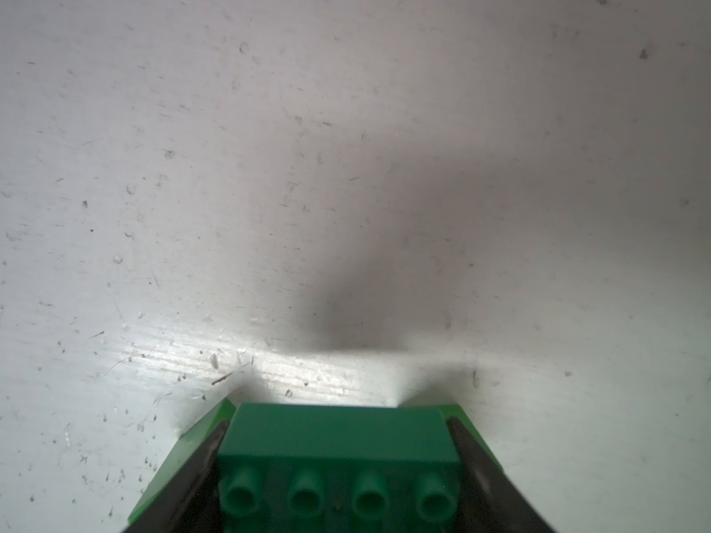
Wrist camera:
Query: If you stretched a string from the point at 217,213 straight to the point at 3,220, how long would it be (cm)?
Result: 8.7 centimetres
Query: Which has the larger depth value, the point at 80,461 or the point at 3,220?
Result: the point at 80,461
Query: Am I right that the point at 217,213 is closer to the camera than the point at 581,248, or not?
Result: yes
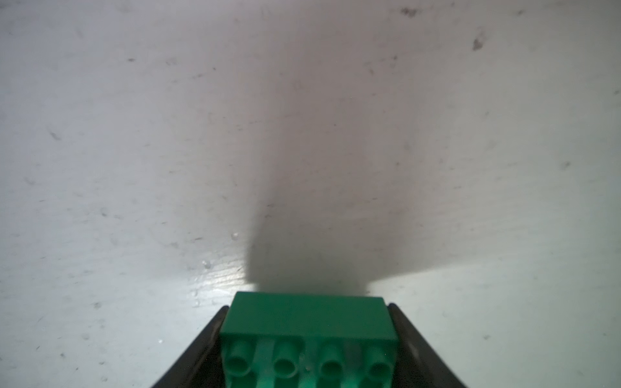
Query: If you stretched a string from the point at 544,37 straight to the point at 81,286, how long would it be (cm)?
Result: 22.4 centimetres
Query: Which has the larger depth value, the point at 87,340 or the point at 544,37?
Result: the point at 87,340
Query: Am I right that the point at 425,28 is closer to the camera than the point at 81,286, or not?
Result: yes
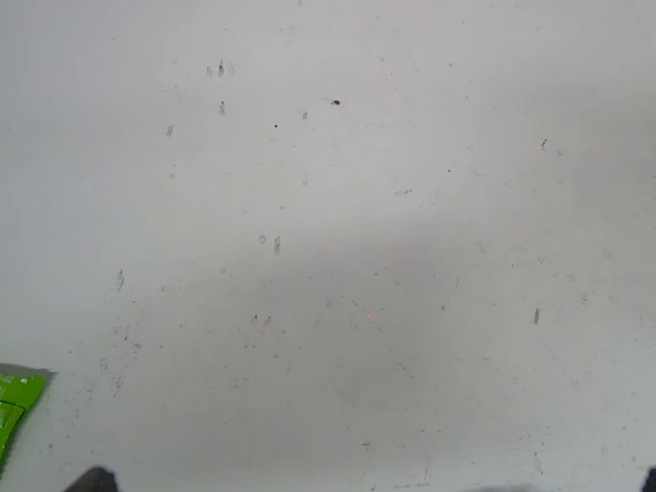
Query: If you stretched a string from the point at 172,141 straight to the point at 517,75, how long would it be (cm)?
Result: 25.0 centimetres
Query: Which has the larger depth value, the point at 229,426 or the point at 317,37?
Result: the point at 317,37
Query: Am I right that the point at 435,339 is closer to the camera than the point at 172,141, or not?
Result: yes
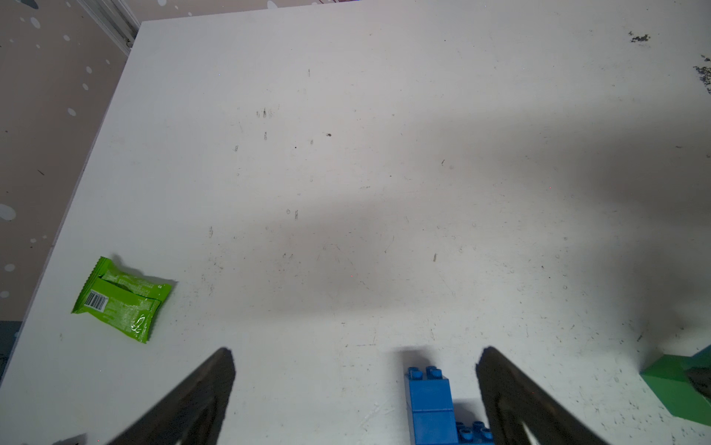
Query: If you stretched a string from the point at 375,242 straight to the point at 157,375, how long would it be (cm)?
Result: 24.0 centimetres
Query: Which has the larger depth value, the point at 629,31 or the point at 157,375?
Result: the point at 629,31
Query: Am I right that the point at 500,145 is closer to the camera than the point at 611,40, or not?
Result: yes
